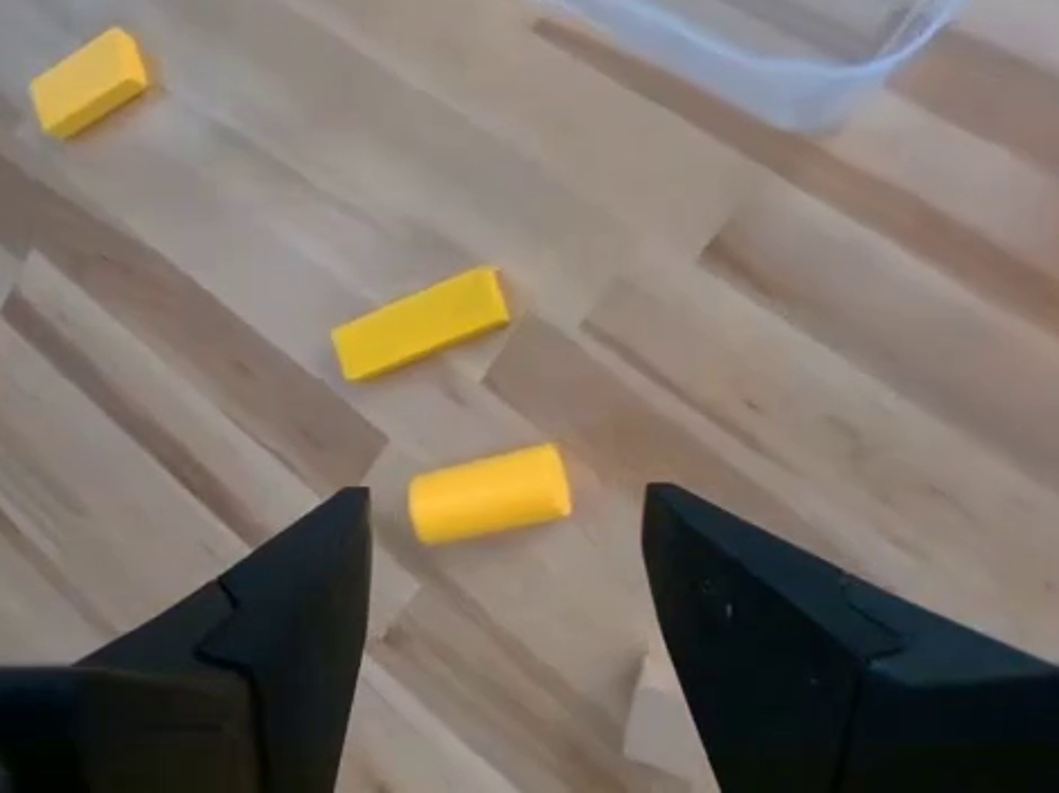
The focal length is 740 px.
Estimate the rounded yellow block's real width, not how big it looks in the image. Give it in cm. Around 3.0 cm.
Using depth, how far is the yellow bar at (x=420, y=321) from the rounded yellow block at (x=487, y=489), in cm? Around 7.7 cm.
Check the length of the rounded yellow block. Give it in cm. Around 6.5 cm.
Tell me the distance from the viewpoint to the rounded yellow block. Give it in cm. Around 29.1 cm.
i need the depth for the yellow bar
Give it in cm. Around 31.1 cm.
